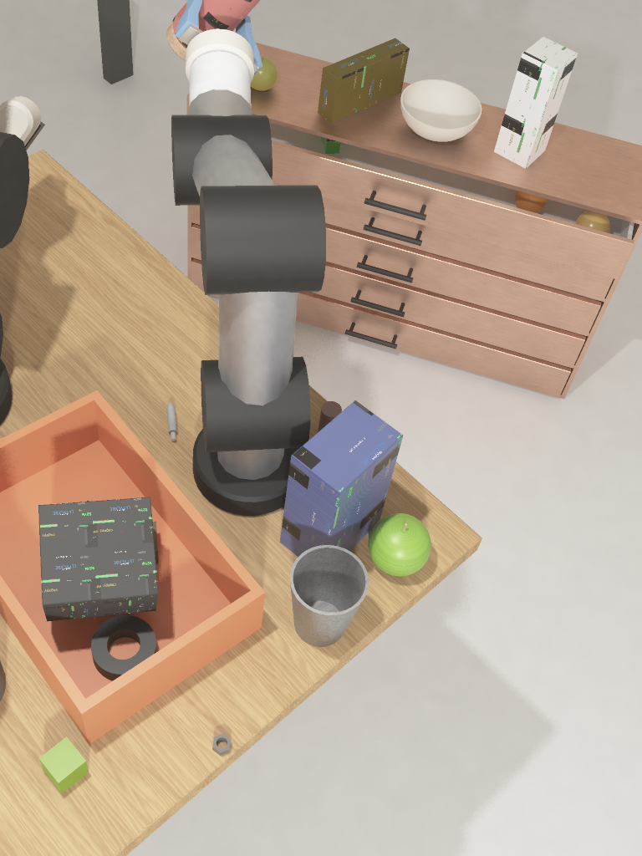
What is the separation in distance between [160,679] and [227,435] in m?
0.24

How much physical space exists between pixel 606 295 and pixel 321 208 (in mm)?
1251

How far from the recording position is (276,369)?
3.221 feet

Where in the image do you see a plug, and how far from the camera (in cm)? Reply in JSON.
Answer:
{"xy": [171, 421], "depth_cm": 116.6}

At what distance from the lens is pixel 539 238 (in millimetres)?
1862

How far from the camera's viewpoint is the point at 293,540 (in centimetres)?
107.1

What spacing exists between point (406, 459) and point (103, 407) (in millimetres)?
1094

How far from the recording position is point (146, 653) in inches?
38.69

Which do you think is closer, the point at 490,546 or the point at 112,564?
the point at 112,564

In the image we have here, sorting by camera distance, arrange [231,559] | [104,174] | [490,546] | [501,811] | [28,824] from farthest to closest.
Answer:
1. [104,174]
2. [490,546]
3. [501,811]
4. [231,559]
5. [28,824]

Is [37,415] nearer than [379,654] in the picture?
Yes

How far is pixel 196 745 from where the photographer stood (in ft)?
3.14

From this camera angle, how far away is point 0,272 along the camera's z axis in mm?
1291

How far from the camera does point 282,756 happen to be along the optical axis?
5.593 feet

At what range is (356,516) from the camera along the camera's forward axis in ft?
3.40

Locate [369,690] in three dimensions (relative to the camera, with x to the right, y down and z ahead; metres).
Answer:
(0.086, 0.459, 1.791)

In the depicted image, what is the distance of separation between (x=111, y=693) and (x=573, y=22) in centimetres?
288.3

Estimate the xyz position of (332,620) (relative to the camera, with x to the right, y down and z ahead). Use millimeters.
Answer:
(11, 181, 961)
